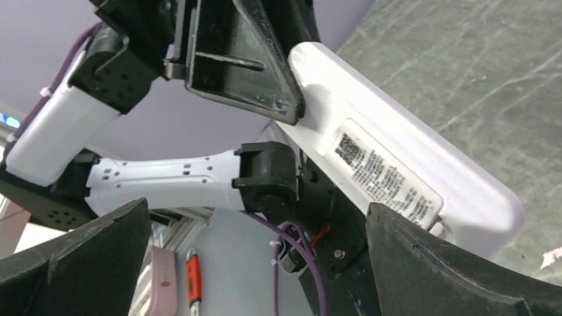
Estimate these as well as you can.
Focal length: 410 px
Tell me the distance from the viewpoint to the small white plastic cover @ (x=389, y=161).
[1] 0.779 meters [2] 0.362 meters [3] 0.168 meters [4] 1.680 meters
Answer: [3] 0.168 meters
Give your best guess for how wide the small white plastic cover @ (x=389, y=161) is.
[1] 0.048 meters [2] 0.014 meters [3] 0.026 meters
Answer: [1] 0.048 meters
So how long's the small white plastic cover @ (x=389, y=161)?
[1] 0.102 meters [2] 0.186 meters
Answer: [1] 0.102 meters
